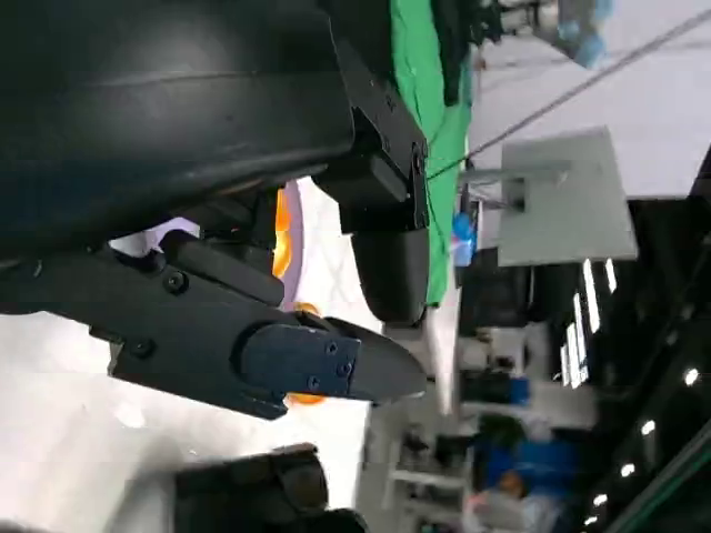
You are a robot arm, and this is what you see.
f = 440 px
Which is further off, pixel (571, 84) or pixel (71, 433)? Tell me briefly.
For pixel (571, 84) versus pixel (71, 433), the deeper object is pixel (571, 84).
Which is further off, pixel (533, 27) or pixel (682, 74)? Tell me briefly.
For pixel (533, 27) versus pixel (682, 74), the deeper object is pixel (682, 74).
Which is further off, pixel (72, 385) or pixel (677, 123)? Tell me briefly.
For pixel (72, 385) versus pixel (677, 123), the deeper object is pixel (677, 123).
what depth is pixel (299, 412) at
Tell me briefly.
Seen from the camera, pixel (299, 412) lies at a depth of 488 mm.
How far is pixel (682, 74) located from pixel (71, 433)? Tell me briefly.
In the real scene, pixel (682, 74) and pixel (71, 433) are separated by 1737 mm, point to point.
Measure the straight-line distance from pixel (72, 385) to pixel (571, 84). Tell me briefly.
Pixel (72, 385) and pixel (571, 84) are 1729 mm apart.
